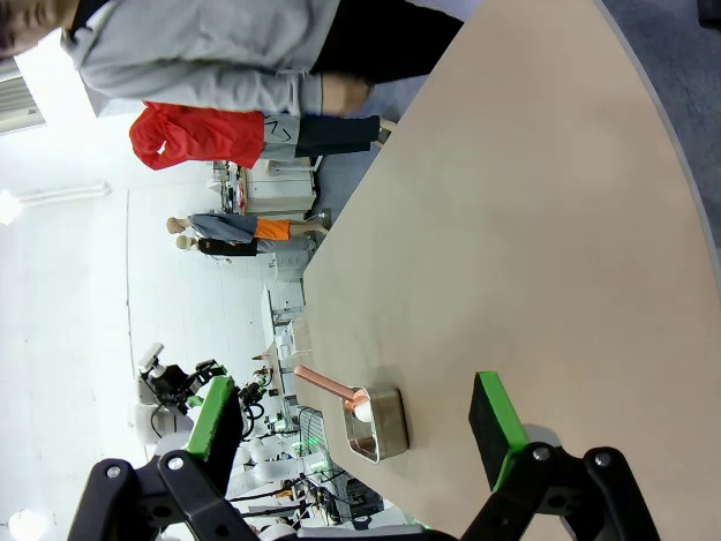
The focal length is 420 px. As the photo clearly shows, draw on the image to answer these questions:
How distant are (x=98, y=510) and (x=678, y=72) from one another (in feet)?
4.274

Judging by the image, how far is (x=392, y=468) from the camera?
2.288ft

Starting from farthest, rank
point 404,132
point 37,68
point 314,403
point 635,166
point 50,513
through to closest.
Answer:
point 50,513
point 37,68
point 314,403
point 404,132
point 635,166

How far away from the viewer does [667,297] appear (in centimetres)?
21.6

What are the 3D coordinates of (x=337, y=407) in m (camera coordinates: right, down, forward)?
(-0.059, 0.352, 1.036)

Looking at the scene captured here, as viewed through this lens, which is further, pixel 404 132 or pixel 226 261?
pixel 226 261

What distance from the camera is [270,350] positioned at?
4601 mm

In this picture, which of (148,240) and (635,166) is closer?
(635,166)

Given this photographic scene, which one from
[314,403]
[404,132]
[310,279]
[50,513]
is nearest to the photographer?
[404,132]

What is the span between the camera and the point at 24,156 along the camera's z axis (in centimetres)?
378.6

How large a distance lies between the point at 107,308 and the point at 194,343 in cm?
125.2

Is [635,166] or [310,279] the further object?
[310,279]

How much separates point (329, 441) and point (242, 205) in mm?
3577

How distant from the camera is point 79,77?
10.273 feet

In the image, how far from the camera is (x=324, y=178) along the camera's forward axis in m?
4.429

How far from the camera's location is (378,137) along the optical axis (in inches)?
112.69

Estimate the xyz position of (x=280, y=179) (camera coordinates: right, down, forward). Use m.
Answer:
(-0.862, -0.989, 4.416)

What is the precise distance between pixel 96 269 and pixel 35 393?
1.877 meters

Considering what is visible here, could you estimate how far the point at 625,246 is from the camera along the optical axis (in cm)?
24.7

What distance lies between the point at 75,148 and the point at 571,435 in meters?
5.560

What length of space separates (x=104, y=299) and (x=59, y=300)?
66.5 centimetres

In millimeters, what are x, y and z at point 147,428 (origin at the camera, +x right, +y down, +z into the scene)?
(-487, 358, 822)

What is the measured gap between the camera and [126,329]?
15.549ft
